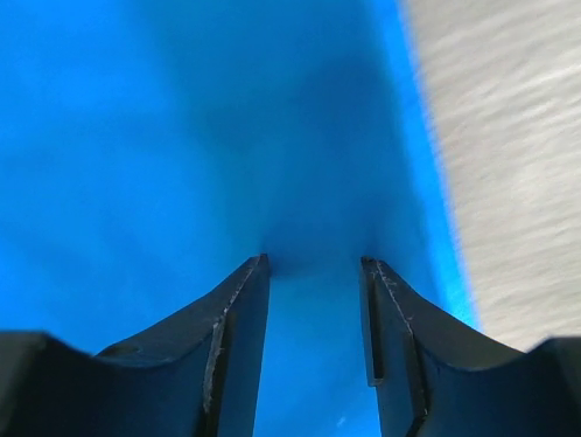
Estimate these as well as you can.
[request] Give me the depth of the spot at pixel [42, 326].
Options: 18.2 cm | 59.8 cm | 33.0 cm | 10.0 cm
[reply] 18.2 cm
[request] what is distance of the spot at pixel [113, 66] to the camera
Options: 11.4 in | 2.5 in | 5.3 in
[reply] 5.3 in
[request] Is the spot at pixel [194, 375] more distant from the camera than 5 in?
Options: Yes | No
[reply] No
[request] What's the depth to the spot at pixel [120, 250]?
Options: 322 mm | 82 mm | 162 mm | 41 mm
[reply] 162 mm
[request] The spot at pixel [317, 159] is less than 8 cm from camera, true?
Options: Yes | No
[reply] No
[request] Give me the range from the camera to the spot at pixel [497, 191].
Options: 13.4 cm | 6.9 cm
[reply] 13.4 cm
